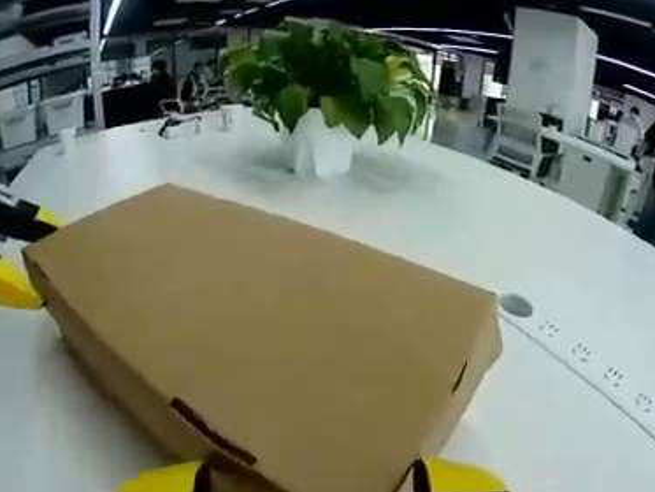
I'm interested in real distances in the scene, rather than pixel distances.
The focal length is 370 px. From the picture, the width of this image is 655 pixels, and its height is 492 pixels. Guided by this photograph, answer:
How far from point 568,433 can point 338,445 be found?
216 mm

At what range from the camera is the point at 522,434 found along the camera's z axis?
8.08 inches

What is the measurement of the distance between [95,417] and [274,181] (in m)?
0.51

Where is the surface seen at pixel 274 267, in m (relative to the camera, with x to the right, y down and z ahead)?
(-0.027, 0.011, 0.190)

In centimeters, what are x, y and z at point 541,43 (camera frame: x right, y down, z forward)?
(306.5, -305.4, 410.3)

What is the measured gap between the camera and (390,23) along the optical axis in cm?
573.8

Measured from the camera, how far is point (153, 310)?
0.516 ft

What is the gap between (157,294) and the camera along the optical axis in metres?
0.17

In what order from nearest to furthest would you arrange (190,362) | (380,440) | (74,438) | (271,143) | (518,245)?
(380,440) < (190,362) < (74,438) < (518,245) < (271,143)

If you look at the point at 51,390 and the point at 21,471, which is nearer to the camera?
the point at 21,471

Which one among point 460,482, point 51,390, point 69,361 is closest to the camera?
point 460,482

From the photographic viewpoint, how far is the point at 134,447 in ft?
0.59

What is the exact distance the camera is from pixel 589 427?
8.09 inches

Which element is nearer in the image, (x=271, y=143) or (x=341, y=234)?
(x=341, y=234)

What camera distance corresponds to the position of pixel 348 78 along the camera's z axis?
55.0 cm

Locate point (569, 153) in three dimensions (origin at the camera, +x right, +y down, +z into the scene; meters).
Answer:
(1.917, -0.808, 2.435)

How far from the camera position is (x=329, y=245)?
0.696 feet

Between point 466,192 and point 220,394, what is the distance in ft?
2.14

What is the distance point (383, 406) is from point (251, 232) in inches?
5.62

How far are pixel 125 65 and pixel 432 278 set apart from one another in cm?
727.0

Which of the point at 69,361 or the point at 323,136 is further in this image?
the point at 323,136

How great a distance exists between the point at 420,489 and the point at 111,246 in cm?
21.9

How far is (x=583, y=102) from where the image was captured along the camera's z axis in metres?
4.22
